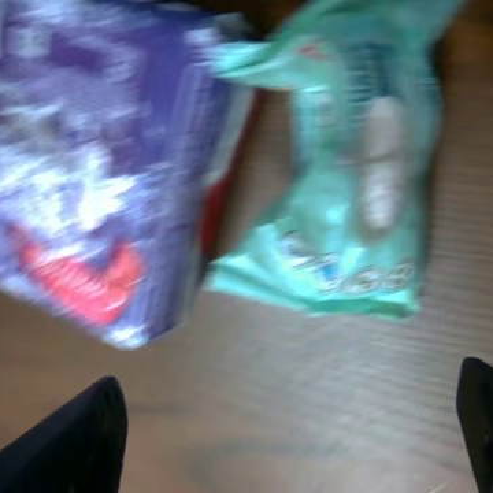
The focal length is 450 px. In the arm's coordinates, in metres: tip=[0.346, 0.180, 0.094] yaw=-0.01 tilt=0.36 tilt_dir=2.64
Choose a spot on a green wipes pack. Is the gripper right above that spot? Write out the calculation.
Green wipes pack: pixel (329, 258)
Going straight down, the gripper lands at: (337, 299)
Gap right in the picture ≈ -0.003 m
Gap up in the picture ≈ 0.016 m
Picture right, in the arm's axes = (cos(yaw), sin(yaw)) = (cos(-0.01), sin(-0.01)) = (1.000, -0.010)
Picture up, in the arm's axes = (-sin(yaw), cos(yaw)) = (0.010, 1.000)
Move = gap right × picture right + gap up × picture up = -0.003 × (1.000, -0.010) + 0.016 × (0.010, 1.000) = (-0.003, 0.016) m
New position = tip + move = (0.346, 0.180) + (-0.003, 0.016) = (0.343, 0.196) m
Distance to move = √((-0.003)² + 0.016²) = 0.016 m
Lined up (within 0.02 m)? 0.016 < 0.02, so yes
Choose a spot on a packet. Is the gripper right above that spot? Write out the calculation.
Packet: pixel (73, 118)
Going straight down, the gripper lands at: (337, 299)
Gap right in the picture ≈ -0.085 m
Gap up in the picture ≈ 0.060 m
Picture right, in the arm's axes = (cos(yaw), sin(yaw)) = (cos(-0.01), sin(-0.01)) = (1.000, -0.010)
Picture up, in the arm's axes = (-sin(yaw), cos(yaw)) = (0.010, 1.000)
Move = gap right × picture right + gap up × picture up = -0.085 × (1.000, -0.010) + 0.060 × (0.010, 1.000) = (-0.084, 0.061) m
New position = tip + move = (0.346, 0.180) + (-0.084, 0.061) = (0.262, 0.241) m
Distance to move = √((-0.084)² + 0.061²) = 0.104 m
Lined up (within 0.02 m)? 0.104 ≥ 0.02, so no
